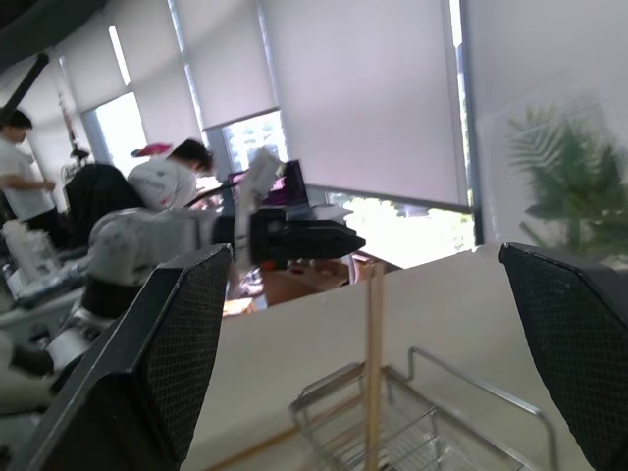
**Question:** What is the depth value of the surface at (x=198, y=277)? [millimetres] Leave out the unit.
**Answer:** 79

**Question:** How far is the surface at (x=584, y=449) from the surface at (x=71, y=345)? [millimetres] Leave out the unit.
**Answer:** 419

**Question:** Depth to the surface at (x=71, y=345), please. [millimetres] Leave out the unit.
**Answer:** 373

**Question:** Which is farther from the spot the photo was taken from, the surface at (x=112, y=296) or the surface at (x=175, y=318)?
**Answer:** surface at (x=112, y=296)

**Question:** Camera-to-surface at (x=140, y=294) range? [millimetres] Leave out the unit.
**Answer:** 69

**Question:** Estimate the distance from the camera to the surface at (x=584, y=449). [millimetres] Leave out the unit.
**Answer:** 72

